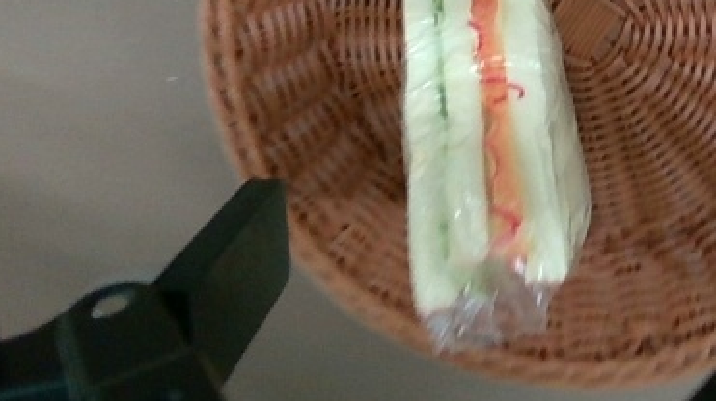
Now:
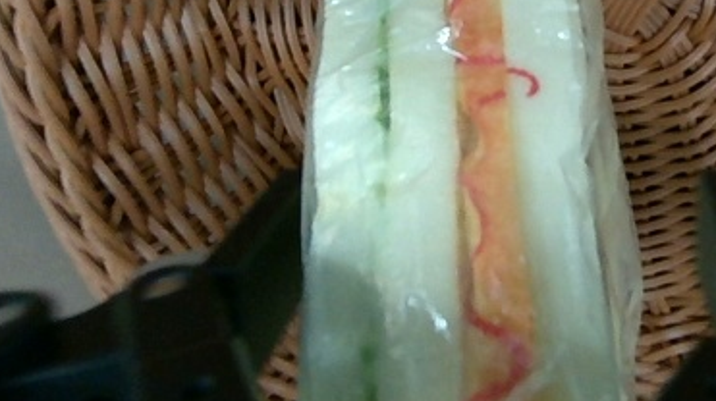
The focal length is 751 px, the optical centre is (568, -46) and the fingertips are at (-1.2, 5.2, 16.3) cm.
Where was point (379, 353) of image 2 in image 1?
[448, 225]
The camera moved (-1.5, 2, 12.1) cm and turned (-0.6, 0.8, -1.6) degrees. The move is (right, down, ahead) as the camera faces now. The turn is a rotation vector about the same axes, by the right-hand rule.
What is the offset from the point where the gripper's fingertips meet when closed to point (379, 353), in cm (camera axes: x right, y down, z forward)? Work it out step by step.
In image 1: (448, 225)
Lens distortion: small
Corrected for the turn = (448, 225) rotated by (0.6, -0.8, 1.6) degrees = (430, 213)
Shift in y = 213 − 353 = -140 px
Pixels from centre = 213 − (-46) = 259 px
Depth = (focal length × move down − pixels from centre × move ahead) ÷ shift = (751 × 2 − 259 × 12.1) ÷ (-140) = (1502 − 3133.9) ÷ (-140) = -1631.9 ÷ (-140) = 11.7 cm
Right of the camera = (x − centre x) × depth ÷ focal length = (379 − 568) × 11.7 ÷ 751 = -2.9 cm
Down from the camera = (y − centre y) × depth ÷ focal length = (353 − (-46)) × 11.7 ÷ 751 = 6.2 cm
Offset = (right, down, depth) − fingertips = (-2.9, 6.2, 11.7) − (-1.2, 5.2, 16.3) = (-1.7, 1.0, -4.6) cm
Between the fingers? maybe
